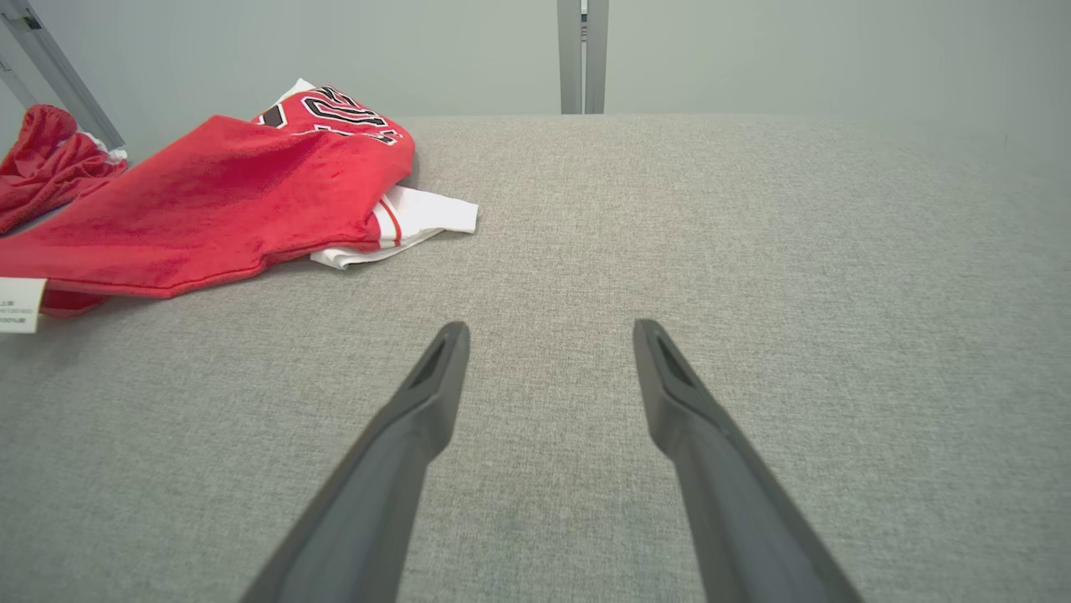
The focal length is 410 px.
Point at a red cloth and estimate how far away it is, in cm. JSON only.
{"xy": [254, 195], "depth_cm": 26.2}
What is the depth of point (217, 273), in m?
0.245
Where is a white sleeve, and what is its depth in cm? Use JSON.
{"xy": [425, 214], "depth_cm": 26.1}
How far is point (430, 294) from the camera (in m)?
0.229
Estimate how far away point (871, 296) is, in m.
0.210
